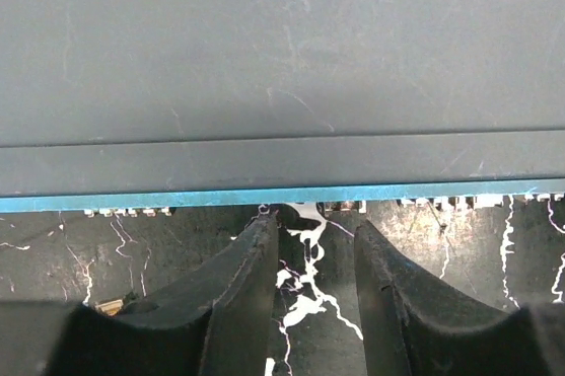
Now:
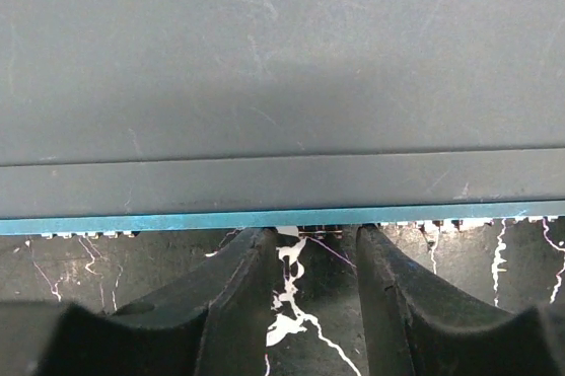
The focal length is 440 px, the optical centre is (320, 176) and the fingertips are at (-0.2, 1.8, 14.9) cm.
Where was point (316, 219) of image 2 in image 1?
[344, 195]
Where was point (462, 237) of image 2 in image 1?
[472, 221]
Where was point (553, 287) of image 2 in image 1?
[558, 268]
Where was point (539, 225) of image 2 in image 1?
[544, 208]
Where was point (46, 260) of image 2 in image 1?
[80, 243]
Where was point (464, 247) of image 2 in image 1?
[474, 230]
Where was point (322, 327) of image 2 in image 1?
[340, 308]
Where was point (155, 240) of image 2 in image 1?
[185, 222]
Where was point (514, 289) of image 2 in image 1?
[521, 270]
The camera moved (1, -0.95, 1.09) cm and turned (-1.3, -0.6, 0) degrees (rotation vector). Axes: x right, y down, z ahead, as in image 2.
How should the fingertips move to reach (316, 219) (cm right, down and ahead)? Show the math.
Match in image 1: (344, 195)
Lens distortion: small
Corrected for the turn = (344, 195) rotated by (1.3, 0.6, 0) degrees = (349, 185)
Disparity in y = 185 - 219 = -34 px
Pixels from centre = 185 - 176 = 9 px
Depth = (focal length * move down - pixels from centre * move ahead) / disparity = (440 * (-0.95) - 9 * 1.09) / (-34) = (-418 - 9.81) / (-34) = -427.81 / (-34) = 12.6 cm
Right of the camera = (x - centre x) * depth / focal length = (316 - 320) * 12.6 / 440 = -0.1 cm
Down from the camera = (y - centre y) * depth / focal length = (219 - 176) * 12.6 / 440 = 1.2 cm
From the fingertips = (right, down, depth) - fingertips = (-0.1, 1.2, 12.6) - (-0.2, 1.8, 14.9) = (0.1, -0.6, -2.3) cm
Is that point where the fingertips would close? no
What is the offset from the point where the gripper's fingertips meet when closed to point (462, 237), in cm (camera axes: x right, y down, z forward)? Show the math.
Match in image 1: (472, 221)
Lens distortion: small
Corrected for the turn = (472, 221) rotated by (1.3, 0.6, 0) degrees = (477, 211)
Disparity in y = 211 - 237 = -26 px
Pixels from centre = 211 - 176 = 35 px
Depth = (focal length * move down - pixels from centre * move ahead) / disparity = (440 * (-0.95) - 35 * 1.09) / (-26) = (-418 - 38.15) / (-26) = -456.15 / (-26) = 17.5 cm
Right of the camera = (x - centre x) * depth / focal length = (462 - 320) * 17.5 / 440 = 5.6 cm
Down from the camera = (y - centre y) * depth / focal length = (237 - 176) * 17.5 / 440 = 2.4 cm
From the fingertips = (right, down, depth) - fingertips = (5.6, 2.4, 17.5) - (-0.2, 1.8, 14.9) = (5.8, 0.6, 2.6) cm
Is that point where the fingertips would close? no
